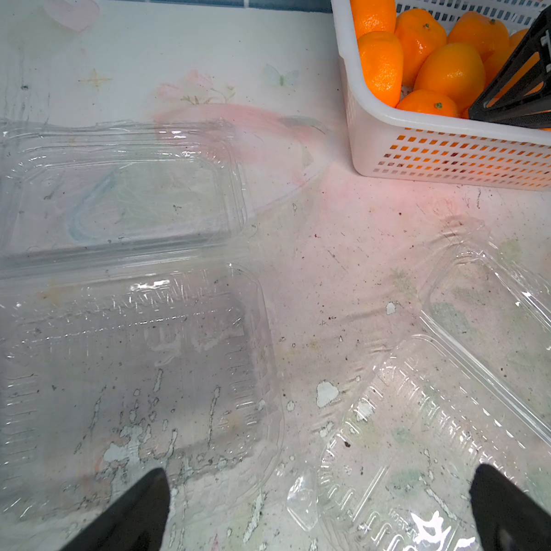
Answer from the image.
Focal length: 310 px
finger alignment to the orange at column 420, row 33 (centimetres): 11 to the right, 17 up
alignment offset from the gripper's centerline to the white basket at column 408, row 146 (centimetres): 8 to the right, 7 up
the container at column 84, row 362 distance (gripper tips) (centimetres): 23
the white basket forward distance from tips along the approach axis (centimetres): 25
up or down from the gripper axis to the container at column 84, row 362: down
